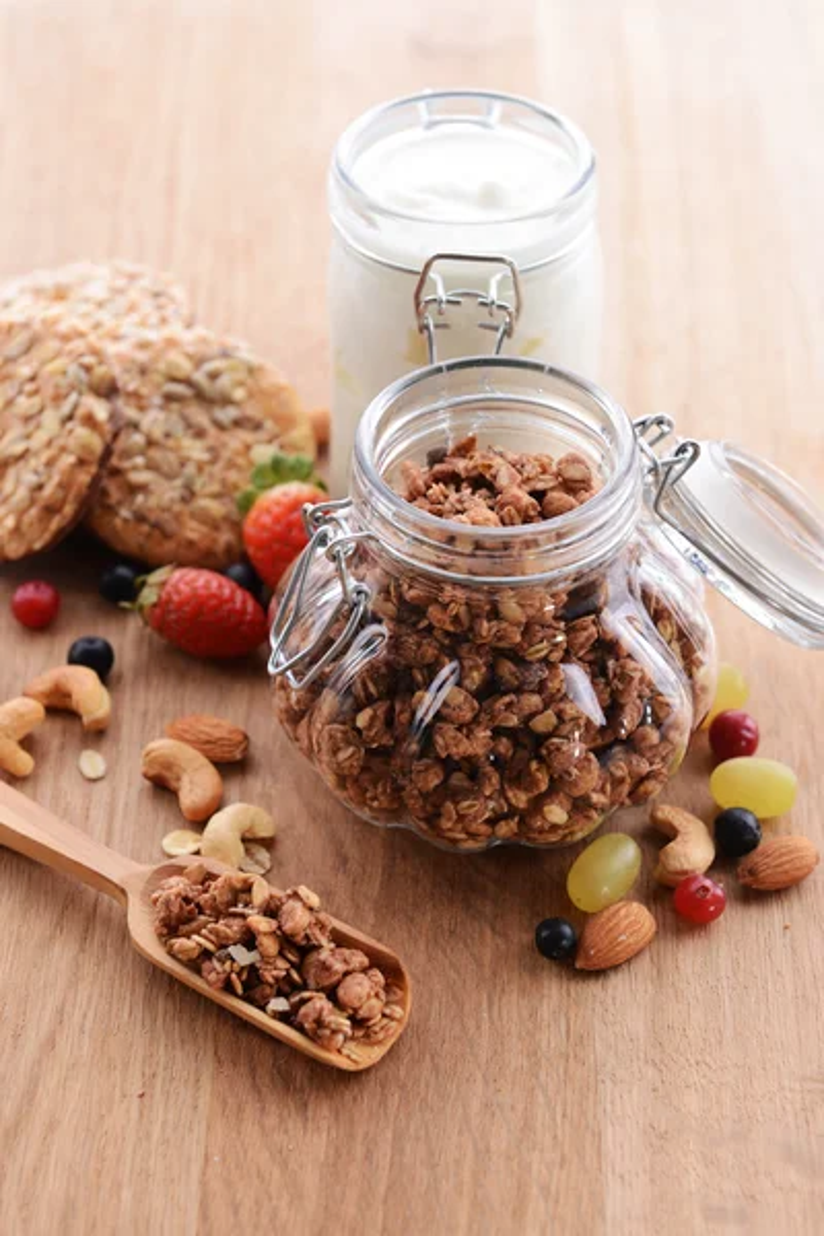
range to the green grape @ (x=754, y=785) (inches) ... 28
required jaw opening for the oat cookie @ (x=190, y=445) (inches) ... 3
the glass jar with yogurt @ (x=441, y=231)_width (inches) ... 4
bigger in real life the green grape @ (x=754, y=785) or the metal wire clasp @ (x=295, y=594) ... metal wire clasp
the metal wire clasp @ (x=295, y=594) camera range (inches) ... 27
